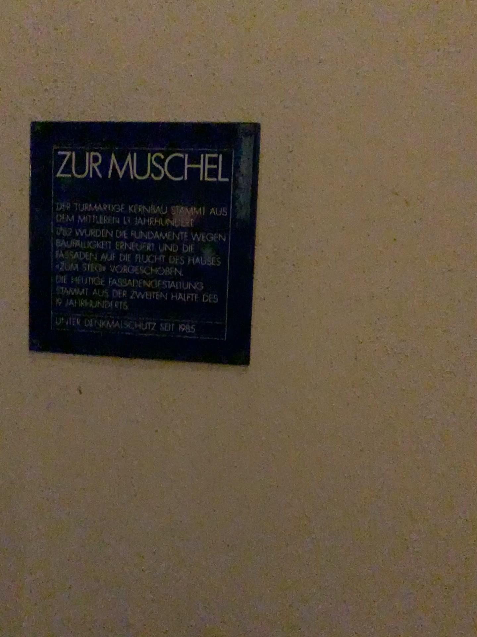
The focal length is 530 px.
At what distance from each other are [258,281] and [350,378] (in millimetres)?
155

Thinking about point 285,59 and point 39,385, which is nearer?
point 285,59

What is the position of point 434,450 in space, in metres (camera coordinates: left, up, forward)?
(-0.23, -0.16, 0.61)

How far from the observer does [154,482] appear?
0.66 meters

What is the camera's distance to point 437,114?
0.57m

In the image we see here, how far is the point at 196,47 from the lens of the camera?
609mm

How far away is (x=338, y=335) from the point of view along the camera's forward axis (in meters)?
0.61

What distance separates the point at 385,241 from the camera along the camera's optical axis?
59 centimetres

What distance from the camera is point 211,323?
0.63m

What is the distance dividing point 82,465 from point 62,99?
0.45 meters

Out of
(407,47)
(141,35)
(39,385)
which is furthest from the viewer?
(39,385)

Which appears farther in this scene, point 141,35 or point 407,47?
point 141,35

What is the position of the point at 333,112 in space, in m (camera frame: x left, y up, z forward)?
(-0.11, 0.22, 0.59)

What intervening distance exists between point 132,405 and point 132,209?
0.79 feet

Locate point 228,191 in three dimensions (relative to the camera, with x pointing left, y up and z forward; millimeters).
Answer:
(10, 138, 613)

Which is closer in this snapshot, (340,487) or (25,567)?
(340,487)

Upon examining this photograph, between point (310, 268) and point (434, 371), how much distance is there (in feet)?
0.59

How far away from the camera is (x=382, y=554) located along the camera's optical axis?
2.04ft

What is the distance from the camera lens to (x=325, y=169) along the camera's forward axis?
60cm

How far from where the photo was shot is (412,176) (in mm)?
584

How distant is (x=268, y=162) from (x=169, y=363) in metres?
0.27

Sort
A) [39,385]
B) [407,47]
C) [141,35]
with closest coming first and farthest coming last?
[407,47], [141,35], [39,385]

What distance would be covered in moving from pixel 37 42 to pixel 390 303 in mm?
520
